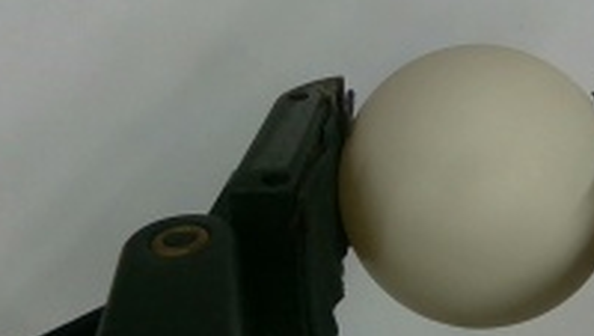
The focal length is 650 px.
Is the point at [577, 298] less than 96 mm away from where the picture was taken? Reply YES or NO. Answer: NO
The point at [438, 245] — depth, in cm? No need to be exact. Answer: 8 cm
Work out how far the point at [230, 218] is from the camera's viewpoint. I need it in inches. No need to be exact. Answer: 3 in
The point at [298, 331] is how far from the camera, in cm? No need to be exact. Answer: 8 cm
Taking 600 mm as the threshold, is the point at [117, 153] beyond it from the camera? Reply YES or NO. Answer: NO
